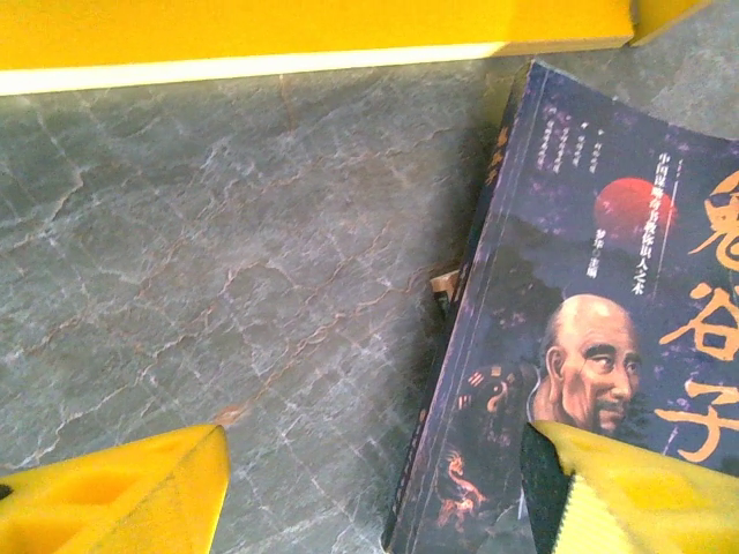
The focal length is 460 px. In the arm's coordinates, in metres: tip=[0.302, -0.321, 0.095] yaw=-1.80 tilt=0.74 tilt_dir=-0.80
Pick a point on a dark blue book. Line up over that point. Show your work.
Dark blue book: pixel (577, 335)
Where the gripper would land: (273, 404)
Error right in the picture ≈ 0.119 m
Error up in the picture ≈ 0.025 m
Picture right, in the arm's axes = (cos(yaw), sin(yaw)) = (cos(-1.80), sin(-1.80)) = (-0.227, -0.974)
Picture up, in the arm's axes = (-sin(yaw), cos(yaw)) = (0.974, -0.227)
Move = error right * picture right + error up * picture up = 0.119 * (-0.227, -0.974) + 0.025 * (0.974, -0.227) = (-0.003, -0.122) m
New position = tip + move = (0.302, -0.321) + (-0.003, -0.122) = (0.299, -0.443) m
Distance to move = sqrt((-0.003)^2 + (-0.122)^2) = 0.122 m
Already lined up (within 0.02 m)? 0.122 >= 0.02, so no
